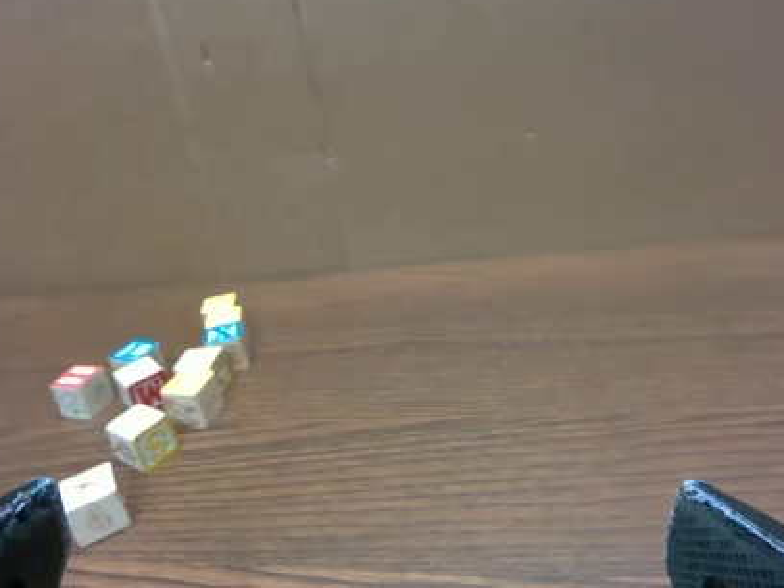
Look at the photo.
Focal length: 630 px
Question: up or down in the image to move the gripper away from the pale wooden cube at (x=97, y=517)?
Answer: up

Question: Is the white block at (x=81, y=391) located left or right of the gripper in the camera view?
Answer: left

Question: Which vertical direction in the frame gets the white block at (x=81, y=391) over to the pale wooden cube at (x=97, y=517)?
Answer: down

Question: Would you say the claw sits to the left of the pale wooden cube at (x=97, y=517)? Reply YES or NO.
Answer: NO

